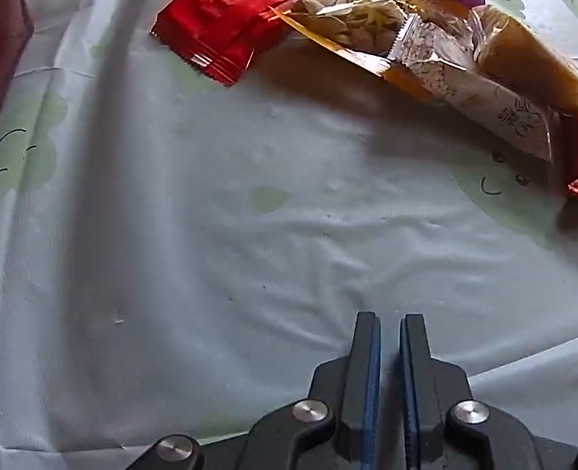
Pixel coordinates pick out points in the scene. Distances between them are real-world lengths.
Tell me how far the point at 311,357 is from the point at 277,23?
0.146 metres

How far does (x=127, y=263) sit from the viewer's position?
0.134m

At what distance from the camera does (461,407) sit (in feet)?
0.248

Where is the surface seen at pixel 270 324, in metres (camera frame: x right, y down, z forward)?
(-0.006, 0.026, 0.125)

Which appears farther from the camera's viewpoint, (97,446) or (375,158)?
(375,158)

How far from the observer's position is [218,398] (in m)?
0.113

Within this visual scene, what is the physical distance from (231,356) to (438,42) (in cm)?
14.9

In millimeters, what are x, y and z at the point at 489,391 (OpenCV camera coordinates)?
(58, 48, 114)

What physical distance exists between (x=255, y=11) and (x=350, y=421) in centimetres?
17.7

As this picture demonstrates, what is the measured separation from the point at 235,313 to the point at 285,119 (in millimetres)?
81

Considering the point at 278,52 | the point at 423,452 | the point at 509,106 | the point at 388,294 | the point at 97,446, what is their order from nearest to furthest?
the point at 423,452 → the point at 97,446 → the point at 388,294 → the point at 509,106 → the point at 278,52

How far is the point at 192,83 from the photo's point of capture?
6.93 inches

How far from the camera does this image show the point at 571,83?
0.486ft

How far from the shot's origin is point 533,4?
254mm

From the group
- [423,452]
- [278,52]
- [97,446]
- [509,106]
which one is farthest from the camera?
[278,52]

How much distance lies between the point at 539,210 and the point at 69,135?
198 millimetres

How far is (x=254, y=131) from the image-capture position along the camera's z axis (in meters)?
0.164

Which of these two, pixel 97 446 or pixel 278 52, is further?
pixel 278 52

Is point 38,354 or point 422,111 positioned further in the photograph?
point 422,111

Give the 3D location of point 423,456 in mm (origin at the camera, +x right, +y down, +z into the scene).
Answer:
(22, 41, 69)

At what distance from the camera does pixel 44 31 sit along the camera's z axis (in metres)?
0.199

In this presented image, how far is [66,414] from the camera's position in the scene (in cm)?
11.1

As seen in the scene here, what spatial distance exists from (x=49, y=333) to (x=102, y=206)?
0.049m
